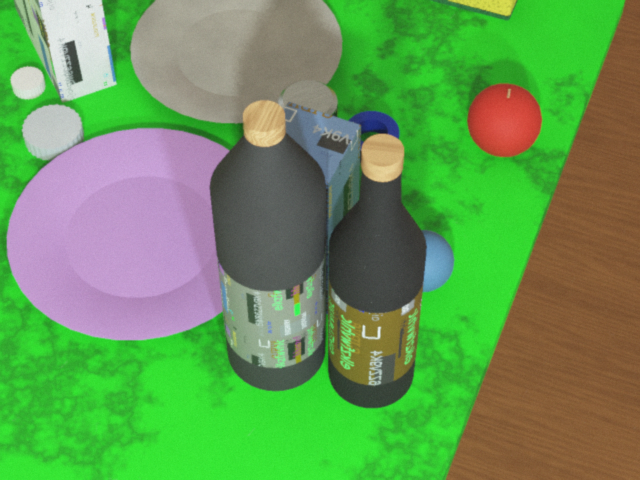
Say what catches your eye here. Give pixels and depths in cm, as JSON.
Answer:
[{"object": "plate", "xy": [121, 235], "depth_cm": 127.5}, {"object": "cap", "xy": [28, 82], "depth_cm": 138.1}]

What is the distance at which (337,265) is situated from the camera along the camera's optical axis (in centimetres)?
102.8

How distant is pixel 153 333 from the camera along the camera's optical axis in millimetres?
1197

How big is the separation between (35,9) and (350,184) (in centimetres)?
38.9

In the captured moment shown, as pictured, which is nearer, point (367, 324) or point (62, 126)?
point (367, 324)

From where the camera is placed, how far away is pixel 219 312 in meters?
1.210

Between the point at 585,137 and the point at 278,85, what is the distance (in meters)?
1.168

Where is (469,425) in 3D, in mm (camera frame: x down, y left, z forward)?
(287, -231, 2083)

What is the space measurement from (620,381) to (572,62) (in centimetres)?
85.1

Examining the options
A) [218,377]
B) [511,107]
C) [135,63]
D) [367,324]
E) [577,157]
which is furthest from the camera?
[577,157]

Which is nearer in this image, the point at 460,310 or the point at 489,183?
the point at 460,310

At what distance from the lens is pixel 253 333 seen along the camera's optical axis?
1108 millimetres

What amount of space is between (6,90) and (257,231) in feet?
1.672

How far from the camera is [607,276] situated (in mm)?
2250

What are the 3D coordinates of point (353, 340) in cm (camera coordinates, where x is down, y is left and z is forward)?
(8.1, -2.7, 108.7)

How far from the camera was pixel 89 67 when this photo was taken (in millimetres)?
1361

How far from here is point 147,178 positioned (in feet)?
4.320

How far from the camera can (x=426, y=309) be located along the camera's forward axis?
4.033 ft
